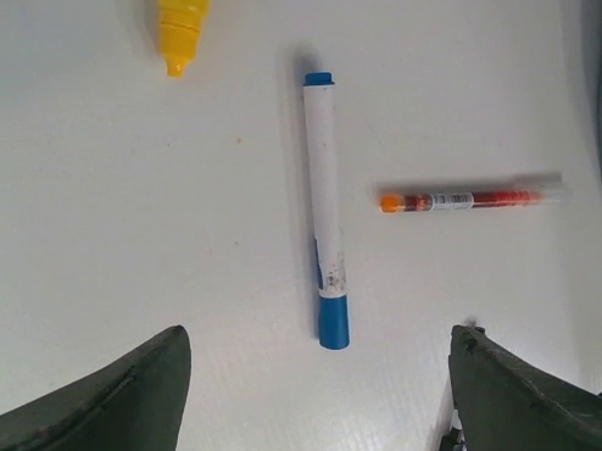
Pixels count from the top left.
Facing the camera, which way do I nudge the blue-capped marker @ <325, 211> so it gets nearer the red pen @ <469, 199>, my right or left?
left
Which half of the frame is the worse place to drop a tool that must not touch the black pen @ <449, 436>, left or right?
right
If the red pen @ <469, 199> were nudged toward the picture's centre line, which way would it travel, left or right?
left
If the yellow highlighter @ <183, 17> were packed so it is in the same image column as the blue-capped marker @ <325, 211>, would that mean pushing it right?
yes
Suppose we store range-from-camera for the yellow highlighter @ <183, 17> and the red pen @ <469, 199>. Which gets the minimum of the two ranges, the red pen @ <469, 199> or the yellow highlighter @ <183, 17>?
the yellow highlighter
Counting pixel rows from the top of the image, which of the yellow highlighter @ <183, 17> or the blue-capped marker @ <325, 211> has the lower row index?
the yellow highlighter
